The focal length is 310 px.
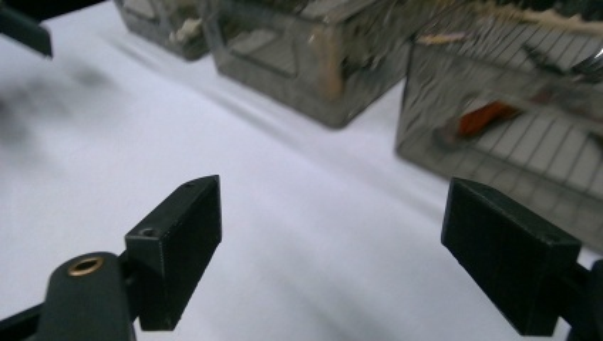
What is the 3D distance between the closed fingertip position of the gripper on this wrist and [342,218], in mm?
65

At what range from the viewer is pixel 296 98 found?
0.752 ft

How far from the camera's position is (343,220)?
17.1 centimetres

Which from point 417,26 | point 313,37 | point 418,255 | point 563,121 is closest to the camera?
point 563,121

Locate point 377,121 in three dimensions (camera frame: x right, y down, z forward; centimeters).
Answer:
(5.6, -3.6, 22.6)

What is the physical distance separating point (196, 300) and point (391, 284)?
0.093 metres

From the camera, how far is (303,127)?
22.8cm

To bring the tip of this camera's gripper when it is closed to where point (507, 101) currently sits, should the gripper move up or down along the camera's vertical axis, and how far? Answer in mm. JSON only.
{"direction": "up", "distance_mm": 37}

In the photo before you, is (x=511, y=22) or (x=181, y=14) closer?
(x=181, y=14)

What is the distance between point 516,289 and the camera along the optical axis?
0.069 meters

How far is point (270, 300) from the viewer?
0.144m

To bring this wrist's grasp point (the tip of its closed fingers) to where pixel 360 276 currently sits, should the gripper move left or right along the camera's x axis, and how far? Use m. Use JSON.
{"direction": "right", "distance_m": 0.020}

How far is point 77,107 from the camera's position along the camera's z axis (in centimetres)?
27.9

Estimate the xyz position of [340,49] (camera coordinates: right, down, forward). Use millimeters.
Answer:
(23, -70, 177)

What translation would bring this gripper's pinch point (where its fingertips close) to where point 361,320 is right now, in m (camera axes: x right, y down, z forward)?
(0.018, 0.059, 0.022)

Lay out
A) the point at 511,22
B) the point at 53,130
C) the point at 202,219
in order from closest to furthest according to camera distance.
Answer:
1. the point at 202,219
2. the point at 53,130
3. the point at 511,22

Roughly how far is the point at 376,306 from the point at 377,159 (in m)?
0.093

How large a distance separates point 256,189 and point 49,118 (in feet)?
0.715

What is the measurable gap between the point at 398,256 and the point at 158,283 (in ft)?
0.397

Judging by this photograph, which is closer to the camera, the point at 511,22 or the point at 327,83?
the point at 327,83

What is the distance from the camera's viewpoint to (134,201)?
0.638 ft

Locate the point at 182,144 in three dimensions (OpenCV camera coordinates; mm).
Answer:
(-87, -19, 228)

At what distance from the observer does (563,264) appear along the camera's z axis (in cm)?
6.3

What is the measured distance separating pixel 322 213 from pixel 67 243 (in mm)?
148

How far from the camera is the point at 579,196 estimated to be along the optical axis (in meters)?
0.137

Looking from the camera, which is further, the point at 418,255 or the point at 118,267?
the point at 418,255

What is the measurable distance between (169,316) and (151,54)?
34.4 centimetres
